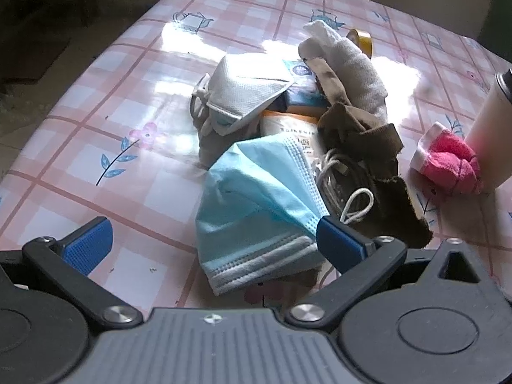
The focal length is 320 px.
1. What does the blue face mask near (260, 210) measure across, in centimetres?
I'd estimate 8.2 centimetres.
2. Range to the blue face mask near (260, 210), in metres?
0.180 metres, roughly.
